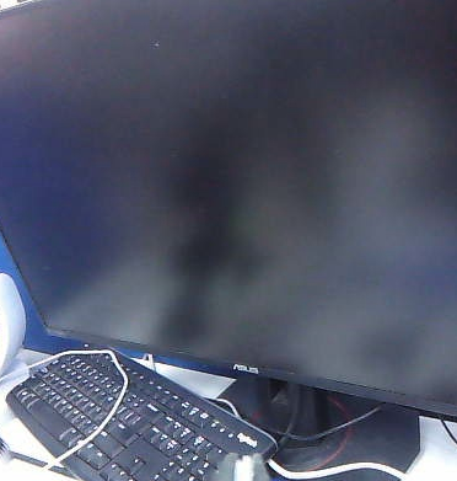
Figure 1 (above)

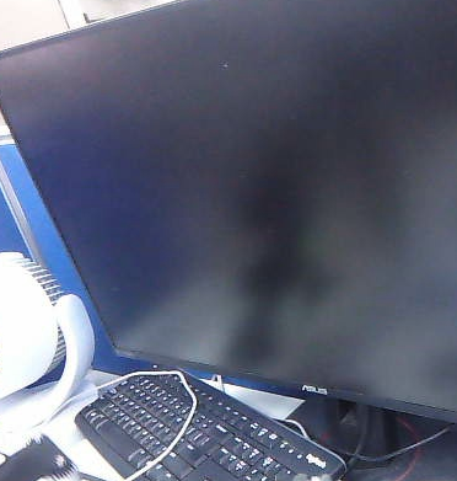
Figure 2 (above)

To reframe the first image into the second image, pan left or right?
left
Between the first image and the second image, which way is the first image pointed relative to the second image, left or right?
right
